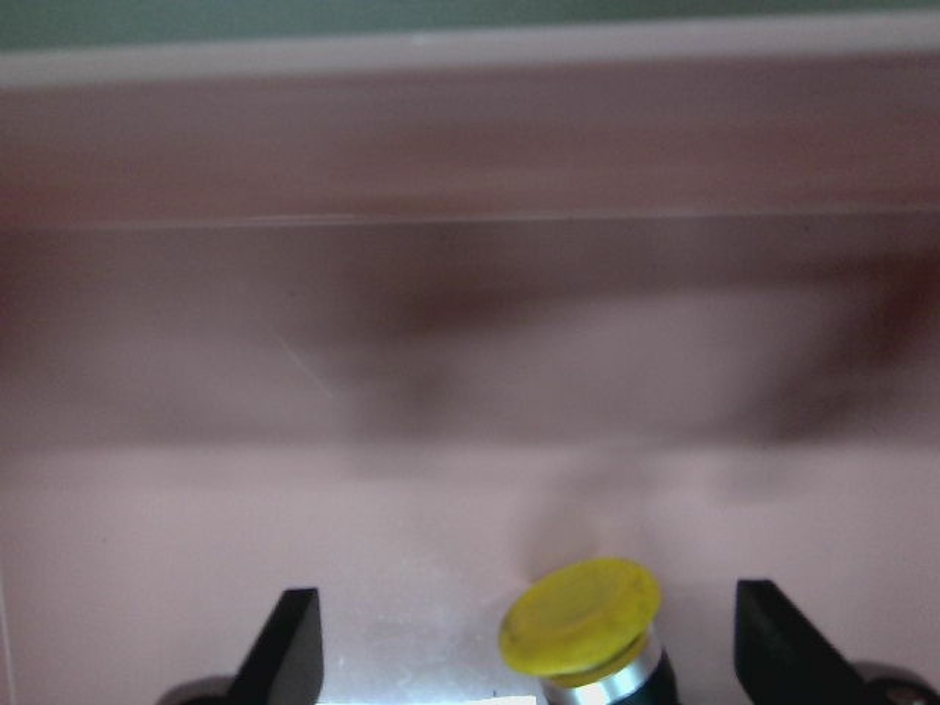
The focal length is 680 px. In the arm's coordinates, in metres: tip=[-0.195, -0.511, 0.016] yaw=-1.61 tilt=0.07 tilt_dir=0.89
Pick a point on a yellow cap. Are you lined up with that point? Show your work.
Yellow cap: at (576, 627)
Where the gripper would land: (523, 600)
Gap right in the image ≈ 0.011 m
Gap up in the image ≈ 0.001 m
Image right, in the arm's axes = (cos(yaw), sin(yaw)) = (cos(-1.61), sin(-1.61)) = (-0.039, -0.999)
Image up, in the arm's axes = (-sin(yaw), cos(yaw)) = (0.999, -0.039)
Move = gap right * image right + gap up * image up = 0.011 * (-0.039, -0.999) + 0.001 * (0.999, -0.039) = (0.001, -0.011) m
Target = tip + move = (-0.195, -0.511) + (0.001, -0.011) = (-0.194, -0.522) m
Distance to move = sqrt(0.001^2 + (-0.011)^2) = 0.011 m
Lined up (within 0.02 m)? 0.011 < 0.02, so yes
